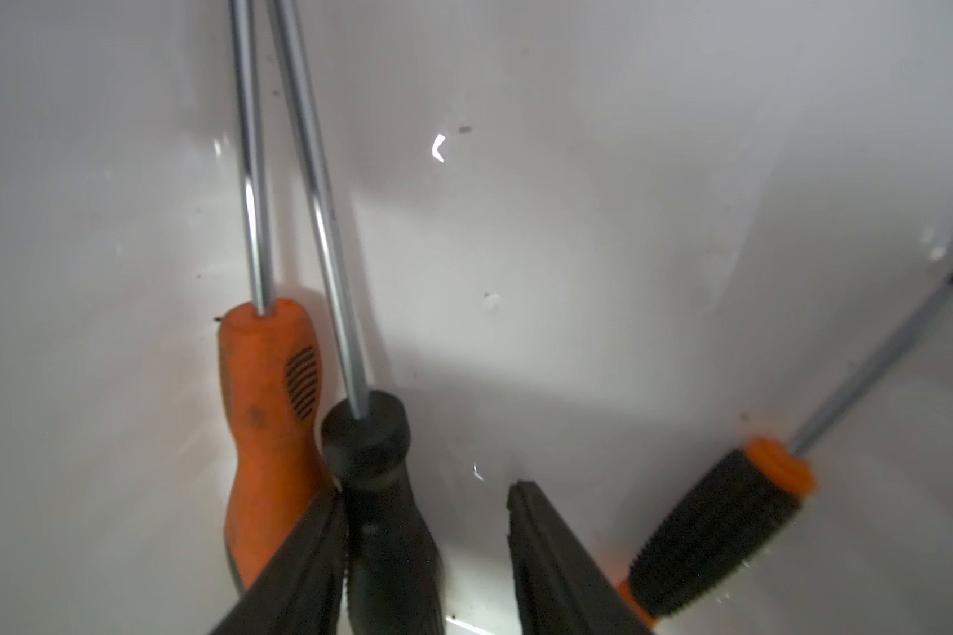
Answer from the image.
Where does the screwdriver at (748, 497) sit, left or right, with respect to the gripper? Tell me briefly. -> The screwdriver at (748, 497)? right.
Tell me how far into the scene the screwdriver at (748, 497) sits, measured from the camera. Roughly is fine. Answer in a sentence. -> The screwdriver at (748, 497) sits about 0.08 metres away.
